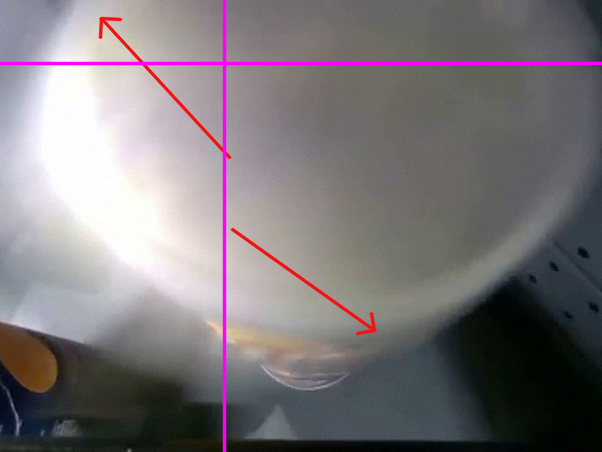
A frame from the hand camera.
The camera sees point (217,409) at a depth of 213 mm.
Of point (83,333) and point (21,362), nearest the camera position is point (21,362).
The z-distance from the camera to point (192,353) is 225 mm.
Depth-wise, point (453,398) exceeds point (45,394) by 74 mm.
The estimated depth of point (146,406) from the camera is 215 mm.
